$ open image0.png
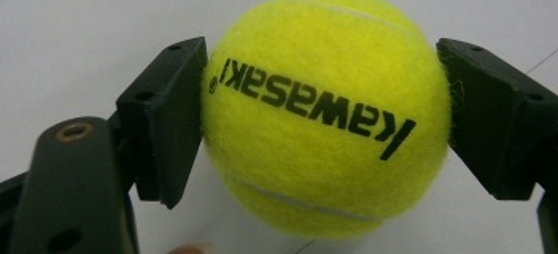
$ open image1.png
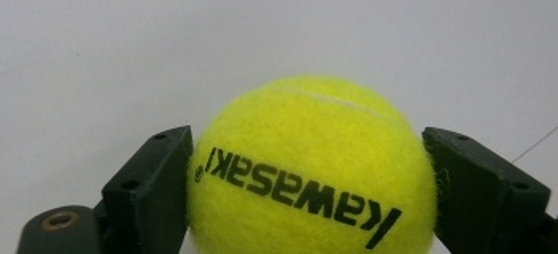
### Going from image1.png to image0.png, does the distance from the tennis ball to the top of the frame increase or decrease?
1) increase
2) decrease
2

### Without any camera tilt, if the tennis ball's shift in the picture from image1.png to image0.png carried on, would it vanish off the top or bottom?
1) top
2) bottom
1

